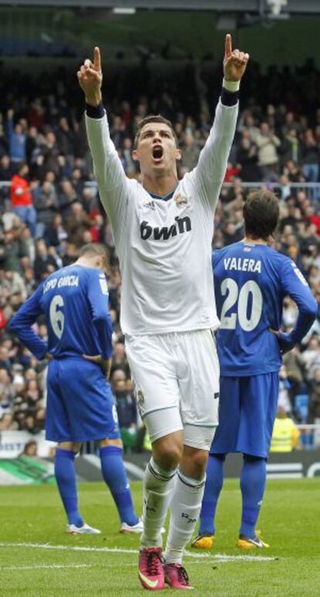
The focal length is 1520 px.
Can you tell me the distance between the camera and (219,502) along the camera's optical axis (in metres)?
15.7

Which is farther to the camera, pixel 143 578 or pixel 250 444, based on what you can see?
pixel 250 444

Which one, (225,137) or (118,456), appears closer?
(225,137)

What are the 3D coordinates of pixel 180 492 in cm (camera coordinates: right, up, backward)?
(11, -102, -801)

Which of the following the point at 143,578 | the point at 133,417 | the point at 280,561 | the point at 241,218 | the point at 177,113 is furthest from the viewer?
the point at 177,113

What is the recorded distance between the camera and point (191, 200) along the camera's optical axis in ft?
26.3

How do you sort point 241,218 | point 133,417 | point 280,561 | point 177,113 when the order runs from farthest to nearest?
point 177,113, point 241,218, point 133,417, point 280,561

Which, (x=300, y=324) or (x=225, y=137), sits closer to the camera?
(x=225, y=137)

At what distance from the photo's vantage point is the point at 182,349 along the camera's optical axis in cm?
784

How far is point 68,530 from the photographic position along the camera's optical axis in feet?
39.1

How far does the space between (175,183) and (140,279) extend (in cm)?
58

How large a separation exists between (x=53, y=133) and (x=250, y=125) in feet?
15.3

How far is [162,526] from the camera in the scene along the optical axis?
26.1 ft

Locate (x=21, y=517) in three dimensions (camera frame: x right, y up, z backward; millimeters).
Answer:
(-1276, -2018, -13953)

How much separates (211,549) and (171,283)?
9.52 ft

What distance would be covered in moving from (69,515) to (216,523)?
1431mm

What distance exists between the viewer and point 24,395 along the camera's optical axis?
22.7 m

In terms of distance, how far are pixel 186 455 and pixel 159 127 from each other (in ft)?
5.70

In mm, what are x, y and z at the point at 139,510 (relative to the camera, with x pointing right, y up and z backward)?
(-198, -2052, -14703)

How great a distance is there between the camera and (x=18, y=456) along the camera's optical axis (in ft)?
69.1

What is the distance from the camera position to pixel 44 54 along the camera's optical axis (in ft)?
114

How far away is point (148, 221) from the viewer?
7934 mm

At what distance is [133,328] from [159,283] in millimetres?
275
